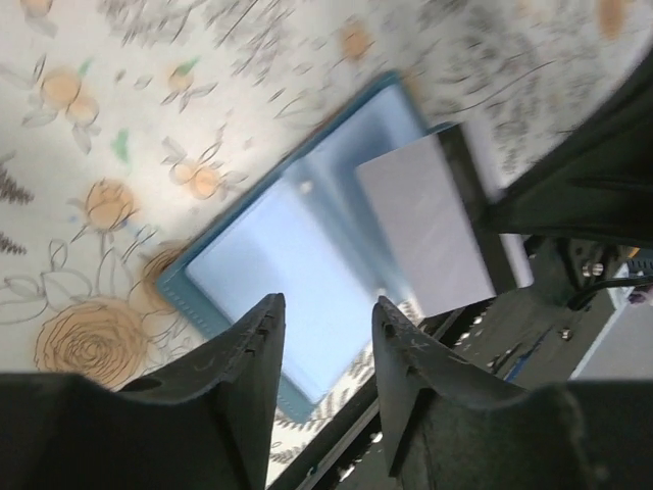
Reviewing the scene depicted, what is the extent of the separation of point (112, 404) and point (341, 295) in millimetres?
179

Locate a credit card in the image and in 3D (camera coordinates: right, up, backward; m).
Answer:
(423, 219), at (0.043, 0.011, -0.191)

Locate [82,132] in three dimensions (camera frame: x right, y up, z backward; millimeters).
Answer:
(-91, 42, -163)

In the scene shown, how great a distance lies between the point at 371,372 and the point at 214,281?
112mm

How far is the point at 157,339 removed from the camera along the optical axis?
18.5 centimetres

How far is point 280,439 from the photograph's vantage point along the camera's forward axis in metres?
0.221

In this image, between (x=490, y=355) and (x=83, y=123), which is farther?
(x=490, y=355)

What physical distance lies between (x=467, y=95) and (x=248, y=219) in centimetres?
16.0

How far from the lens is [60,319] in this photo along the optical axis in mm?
166

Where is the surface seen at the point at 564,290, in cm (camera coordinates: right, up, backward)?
(18.3, -3.5, -33.2)

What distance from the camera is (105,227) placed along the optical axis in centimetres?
17.1

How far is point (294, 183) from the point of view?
0.198 meters

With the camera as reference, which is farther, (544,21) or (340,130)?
(544,21)

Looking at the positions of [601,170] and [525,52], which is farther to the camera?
[525,52]

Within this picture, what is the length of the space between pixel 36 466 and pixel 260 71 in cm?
18.8

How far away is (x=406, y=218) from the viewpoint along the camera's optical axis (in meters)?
0.192

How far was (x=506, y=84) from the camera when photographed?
278mm

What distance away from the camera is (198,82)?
182 millimetres
